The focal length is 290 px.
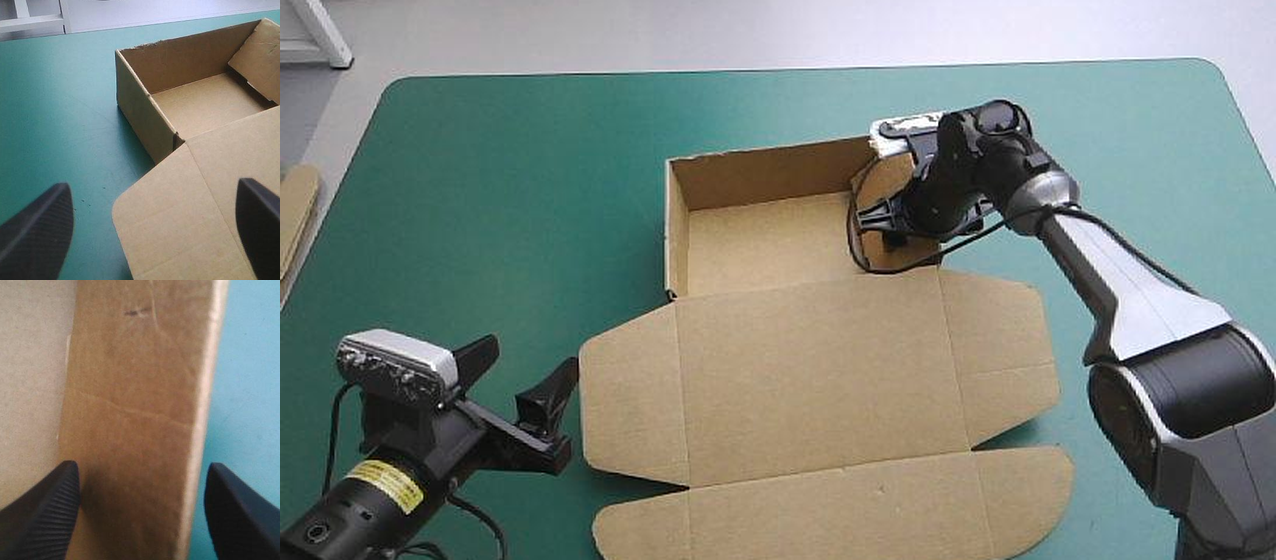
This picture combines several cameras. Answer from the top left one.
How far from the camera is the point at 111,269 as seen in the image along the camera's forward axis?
312 millimetres

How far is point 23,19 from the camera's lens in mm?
2117

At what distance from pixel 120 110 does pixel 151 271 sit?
28.4 centimetres

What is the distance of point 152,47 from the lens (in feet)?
1.441

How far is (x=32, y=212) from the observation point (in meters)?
0.095

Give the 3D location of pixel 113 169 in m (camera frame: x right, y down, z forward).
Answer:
(-0.034, 0.039, 0.397)

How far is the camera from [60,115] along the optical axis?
465 mm

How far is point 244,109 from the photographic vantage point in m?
0.485

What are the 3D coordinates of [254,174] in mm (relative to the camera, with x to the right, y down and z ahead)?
(118, 35, 300)

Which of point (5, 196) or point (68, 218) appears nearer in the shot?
point (68, 218)

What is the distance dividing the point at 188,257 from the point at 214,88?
34.8cm

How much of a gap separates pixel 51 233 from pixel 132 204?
17.3 cm

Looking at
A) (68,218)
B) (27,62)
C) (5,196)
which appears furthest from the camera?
(27,62)

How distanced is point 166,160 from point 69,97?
0.868ft

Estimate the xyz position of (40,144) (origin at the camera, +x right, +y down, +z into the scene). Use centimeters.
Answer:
(-14.0, 0.5, 42.4)

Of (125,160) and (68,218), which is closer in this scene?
(68,218)

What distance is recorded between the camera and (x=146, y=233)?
0.845 feet

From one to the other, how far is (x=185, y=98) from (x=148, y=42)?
0.659ft

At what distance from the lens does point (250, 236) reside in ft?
0.348

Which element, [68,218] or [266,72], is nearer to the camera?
[68,218]

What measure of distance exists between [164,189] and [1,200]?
0.206 meters

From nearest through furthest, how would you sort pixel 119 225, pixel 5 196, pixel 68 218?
pixel 68 218
pixel 119 225
pixel 5 196

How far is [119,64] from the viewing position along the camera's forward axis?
41.5cm
